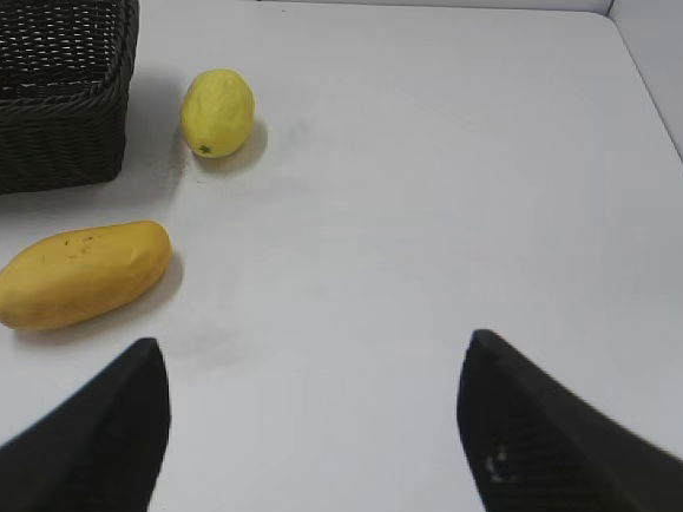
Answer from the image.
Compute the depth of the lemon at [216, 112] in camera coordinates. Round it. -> 46 cm
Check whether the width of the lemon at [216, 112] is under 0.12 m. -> yes
